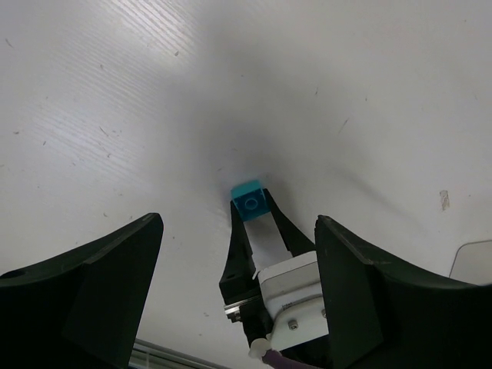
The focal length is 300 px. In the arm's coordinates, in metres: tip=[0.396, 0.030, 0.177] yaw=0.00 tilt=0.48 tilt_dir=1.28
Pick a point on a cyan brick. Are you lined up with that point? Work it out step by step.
Cyan brick: at (250, 201)
Spot straight below the gripper: (215, 136)
Gap right in the image: about 0.032 m
Gap up in the image: about -0.065 m
Image right, in the arm's axes = (cos(yaw), sin(yaw)) = (cos(0.00), sin(0.00)) = (1.000, 0.000)
Image up, in the arm's axes = (-sin(yaw), cos(yaw)) = (0.000, 1.000)
Move = gap right * image right + gap up * image up = 0.032 * (1.000, 0.000) + (-0.065) * (0.000, 1.000) = (0.032, -0.065) m
Target = tip + move = (0.396, 0.030) + (0.032, -0.065) = (0.428, -0.035) m
Length of the move = sqrt(0.032^2 + (-0.065)^2) = 0.072 m
Lined up (within 0.02 m)? 0.072 >= 0.02, so no
